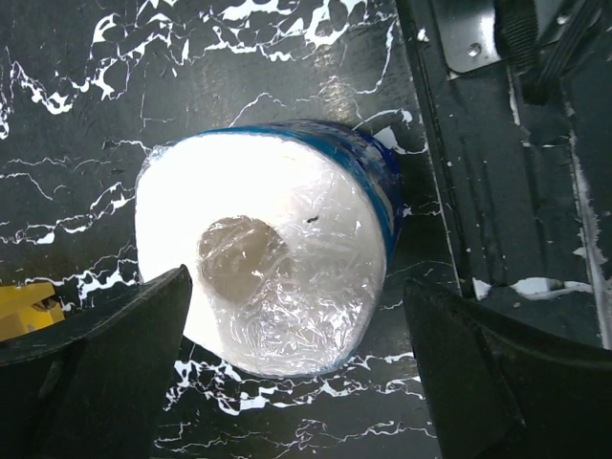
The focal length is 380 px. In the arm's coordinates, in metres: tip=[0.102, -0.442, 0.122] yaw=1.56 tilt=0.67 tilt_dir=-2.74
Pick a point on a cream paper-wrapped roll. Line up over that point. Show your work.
Cream paper-wrapped roll: pixel (279, 215)
Going straight down, the gripper lands at: (294, 279)
Error right in the picture ≈ -0.002 m
Error up in the picture ≈ 0.028 m
Picture right, in the arm's axes = (cos(yaw), sin(yaw)) = (cos(1.56), sin(1.56)) = (0.011, 1.000)
Picture up, in the arm's axes = (-sin(yaw), cos(yaw)) = (-1.000, 0.011)
Move = error right * picture right + error up * picture up = -0.002 * (0.011, 1.000) + 0.028 * (-1.000, 0.011) = (-0.028, -0.002) m
New position = tip + move = (0.102, -0.442) + (-0.028, -0.002) = (0.074, -0.444) m
Distance to move = sqrt((-0.028)^2 + (-0.002)^2) = 0.028 m
Lined up already (within 0.02 m)? 0.028 >= 0.02, so no
